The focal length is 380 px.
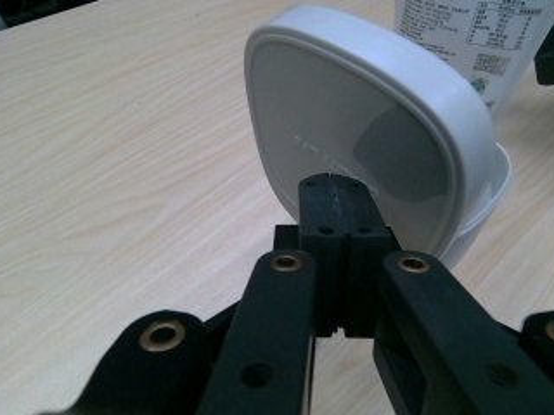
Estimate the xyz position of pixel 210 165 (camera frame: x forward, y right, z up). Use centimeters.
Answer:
(31.1, -5.4, 3.4)

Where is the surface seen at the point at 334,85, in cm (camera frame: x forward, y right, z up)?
(8.1, 1.3, 2.7)

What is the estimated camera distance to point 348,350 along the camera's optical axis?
8.43 inches

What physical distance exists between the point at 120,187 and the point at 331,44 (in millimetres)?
256

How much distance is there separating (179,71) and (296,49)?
0.337 metres

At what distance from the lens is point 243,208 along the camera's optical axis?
0.281 metres

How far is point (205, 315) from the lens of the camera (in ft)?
0.762

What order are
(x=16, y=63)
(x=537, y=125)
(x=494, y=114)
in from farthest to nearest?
(x=16, y=63)
(x=537, y=125)
(x=494, y=114)

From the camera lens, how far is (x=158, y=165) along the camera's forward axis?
1.027 ft

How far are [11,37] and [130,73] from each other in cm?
17.1

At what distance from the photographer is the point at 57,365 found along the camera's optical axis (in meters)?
0.220

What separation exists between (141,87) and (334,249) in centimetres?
35.7

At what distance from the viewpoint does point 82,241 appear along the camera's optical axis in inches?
10.67

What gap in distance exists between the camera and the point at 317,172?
0.357ft

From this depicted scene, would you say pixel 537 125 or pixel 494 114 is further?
pixel 537 125

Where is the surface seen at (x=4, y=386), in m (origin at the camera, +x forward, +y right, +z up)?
(0.215, -0.148, -0.098)

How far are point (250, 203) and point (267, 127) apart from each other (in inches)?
6.39

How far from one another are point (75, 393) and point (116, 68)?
318 millimetres

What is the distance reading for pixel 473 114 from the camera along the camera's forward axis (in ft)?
0.228

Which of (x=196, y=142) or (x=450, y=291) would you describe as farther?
(x=196, y=142)

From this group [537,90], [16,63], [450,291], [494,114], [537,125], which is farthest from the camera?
[16,63]

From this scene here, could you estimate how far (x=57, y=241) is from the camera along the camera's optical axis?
0.893ft
